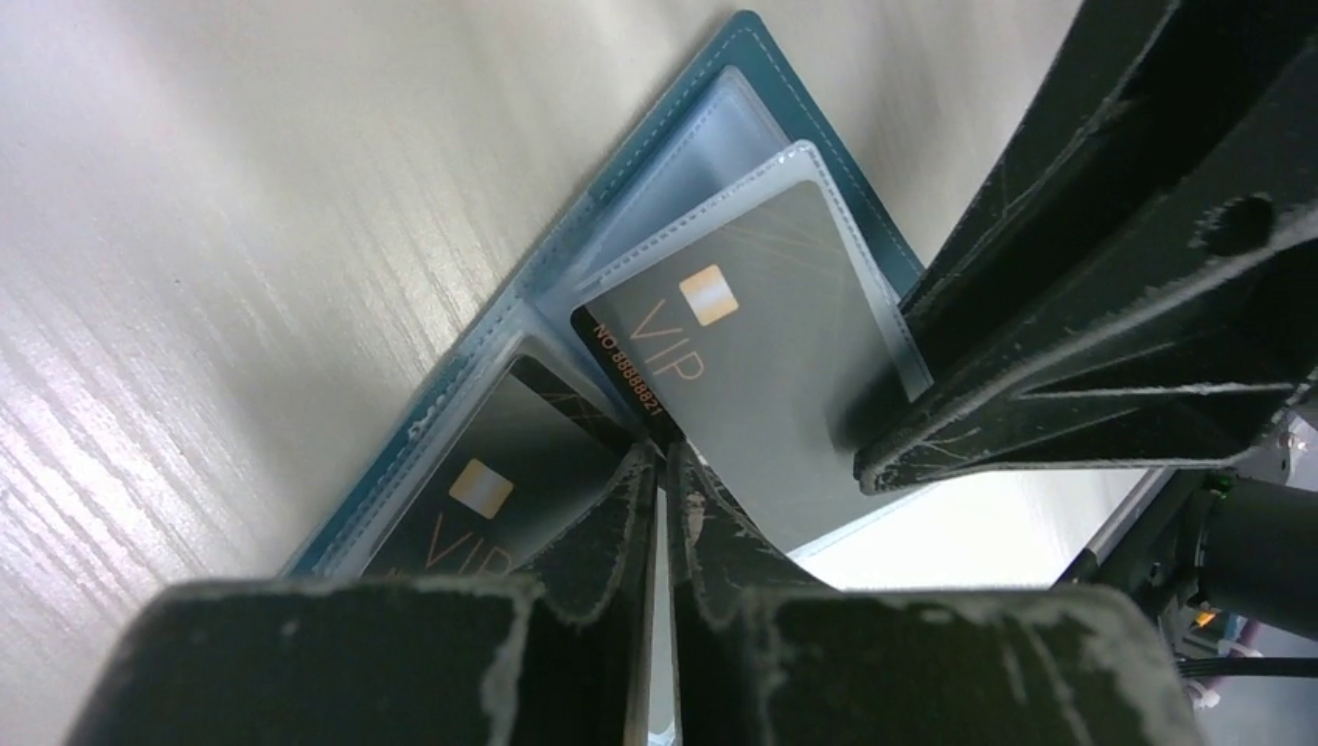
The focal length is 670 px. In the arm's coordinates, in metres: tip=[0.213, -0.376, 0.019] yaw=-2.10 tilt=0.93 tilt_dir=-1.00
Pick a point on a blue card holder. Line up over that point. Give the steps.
Blue card holder: at (734, 109)
Spot straight below the gripper: (638, 451)
Offset right in the picture ≈ 0.018 m
Offset up in the picture ≈ 0.078 m
Picture right, in the arm's axes = (cos(yaw), sin(yaw)) = (cos(-2.10), sin(-2.10)) = (-0.505, -0.863)
Picture up, in the arm's axes = (-sin(yaw), cos(yaw)) = (0.863, -0.505)
Move = offset right × picture right + offset up × picture up = 0.018 × (-0.505, -0.863) + 0.078 × (0.863, -0.505) = (0.058, -0.055) m
New position = tip + move = (0.213, -0.376) + (0.058, -0.055) = (0.271, -0.431) m
Distance to move = √(0.058² + (-0.055)²) = 0.080 m
Lined up already (within 0.02 m)? 0.080 ≥ 0.02, so no
